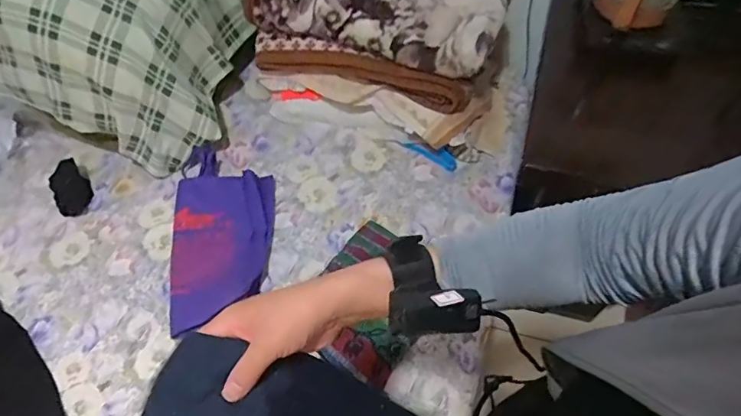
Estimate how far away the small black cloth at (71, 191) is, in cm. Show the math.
Edge pixels: (61, 160), (82, 215)
Physical size ≈ 14.3 cm
Size in the image = sqrt((82 - 61)^2 + (215 - 160)^2) = 59 px
Focal length ≈ 490 px
Depth = focal length * physical size / size in the image = 490 * 14.3 / 59 = 118.8 cm
